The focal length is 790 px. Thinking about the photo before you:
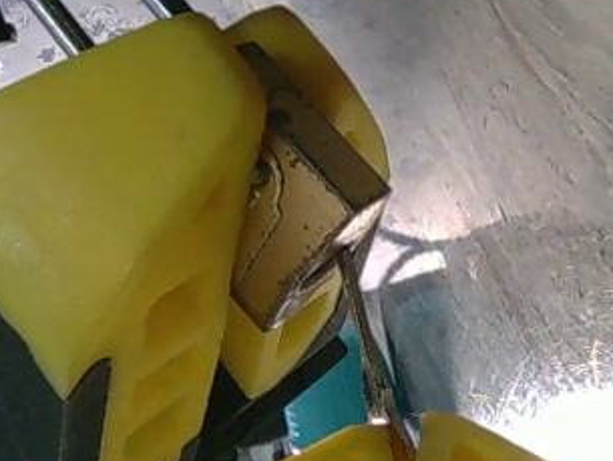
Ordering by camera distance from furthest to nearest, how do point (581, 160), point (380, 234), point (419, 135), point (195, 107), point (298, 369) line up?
point (380, 234)
point (419, 135)
point (298, 369)
point (581, 160)
point (195, 107)

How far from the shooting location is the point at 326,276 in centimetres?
10.9

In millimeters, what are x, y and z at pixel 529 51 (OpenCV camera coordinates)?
(37, -30, 125)

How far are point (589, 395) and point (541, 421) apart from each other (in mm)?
29

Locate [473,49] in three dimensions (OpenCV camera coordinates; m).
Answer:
(0.032, -0.035, 0.149)

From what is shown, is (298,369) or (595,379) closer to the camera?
(595,379)

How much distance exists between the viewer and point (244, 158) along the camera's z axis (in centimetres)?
8.7

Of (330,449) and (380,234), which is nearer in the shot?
(330,449)

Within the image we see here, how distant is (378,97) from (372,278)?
0.326 feet

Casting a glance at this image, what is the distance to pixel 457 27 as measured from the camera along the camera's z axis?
0.504 feet

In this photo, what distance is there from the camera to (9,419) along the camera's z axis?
0.331ft

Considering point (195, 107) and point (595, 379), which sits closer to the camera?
point (195, 107)

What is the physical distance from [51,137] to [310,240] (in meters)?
0.030

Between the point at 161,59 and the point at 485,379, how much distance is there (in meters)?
0.140

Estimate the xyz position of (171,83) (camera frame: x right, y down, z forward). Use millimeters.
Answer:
(-14, -16, 85)

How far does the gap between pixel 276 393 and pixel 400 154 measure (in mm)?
92

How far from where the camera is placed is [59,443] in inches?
3.69

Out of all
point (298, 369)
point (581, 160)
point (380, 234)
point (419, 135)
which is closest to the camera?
point (581, 160)

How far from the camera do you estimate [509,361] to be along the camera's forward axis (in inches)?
6.90

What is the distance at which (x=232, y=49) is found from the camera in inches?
3.41

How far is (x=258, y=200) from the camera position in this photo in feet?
0.311

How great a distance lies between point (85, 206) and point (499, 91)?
85 millimetres

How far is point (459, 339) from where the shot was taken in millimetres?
212
